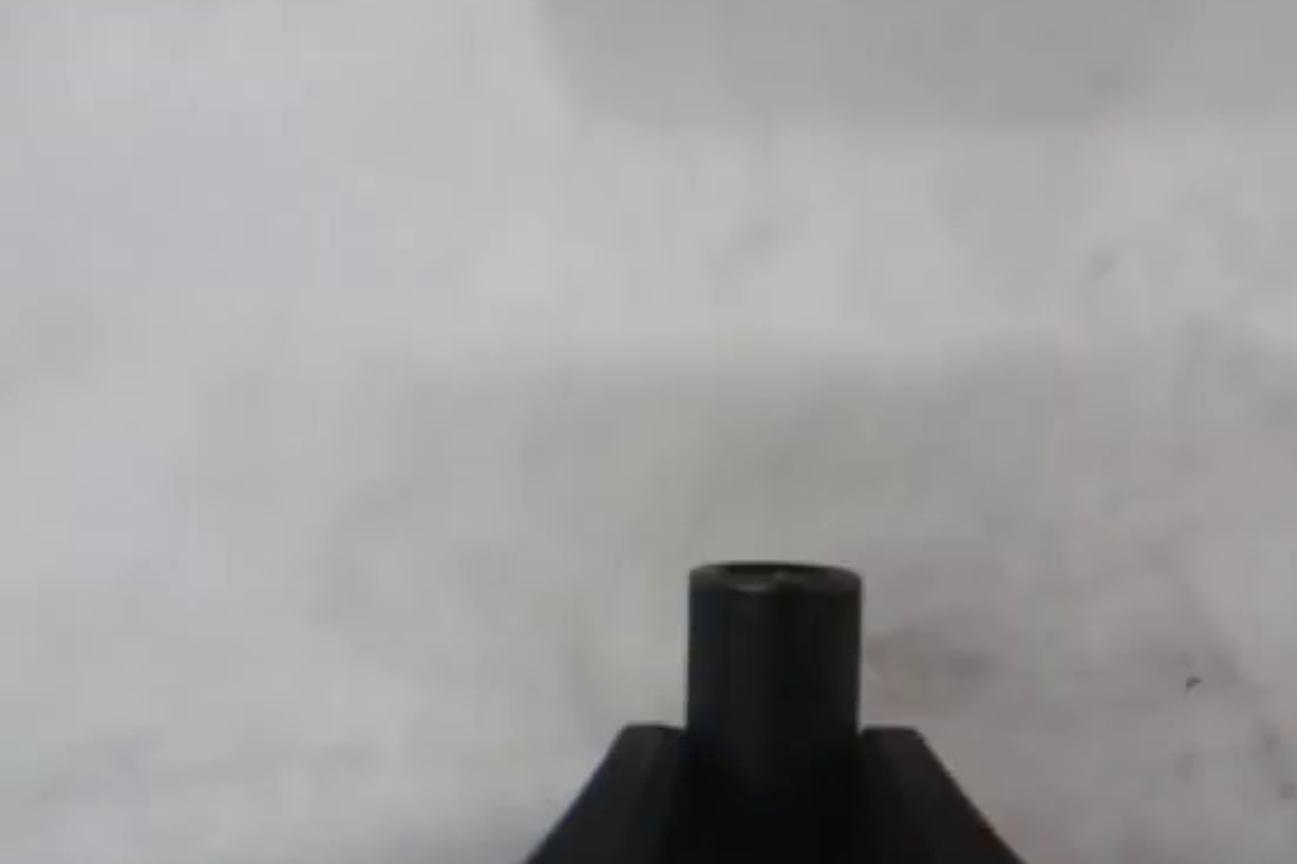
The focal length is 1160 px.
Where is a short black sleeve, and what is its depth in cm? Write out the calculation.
Position in the image: (775, 695)
Endpoints: (688, 743), (855, 748)
Size in pixels = sqrt((855 - 688)**2 + (748 - 743)**2) = 167 px
True size ~ 1.6 cm
Depth = focal length * true size / size in pixels = 1160 * 1.6 / 167 = 11.1 cm
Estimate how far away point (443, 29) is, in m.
0.15
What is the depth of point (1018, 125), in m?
0.17
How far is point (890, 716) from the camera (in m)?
0.16
